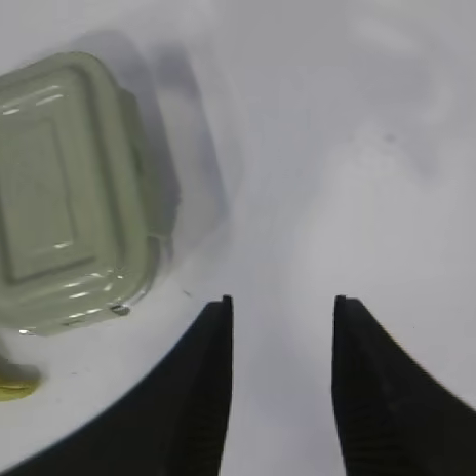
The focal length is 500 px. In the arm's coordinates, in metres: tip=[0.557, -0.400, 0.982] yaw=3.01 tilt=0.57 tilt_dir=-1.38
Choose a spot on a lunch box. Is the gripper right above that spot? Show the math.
Lunch box: pixel (51, 196)
Going straight down, the gripper lands at: (334, 304)
Offset right in the picture ~ -0.143 m
Offset up in the picture ~ 0.059 m
Picture right, in the arm's axes = (cos(yaw), sin(yaw)) = (cos(3.01), sin(3.01)) = (-0.991, 0.131)
Picture up, in the arm's axes = (-sin(yaw), cos(yaw)) = (-0.131, -0.991)
Move = offset right * picture right + offset up * picture up = -0.143 * (-0.991, 0.131) + 0.059 * (-0.131, -0.991) = (0.134, -0.077) m
Target = tip + move = (0.557, -0.400) + (0.134, -0.077) = (0.691, -0.477) m
Distance to move = sqrt(0.134**2 + (-0.077)**2) = 0.155 m
Lined up (within 0.02 m)? 0.155 >= 0.02, so no
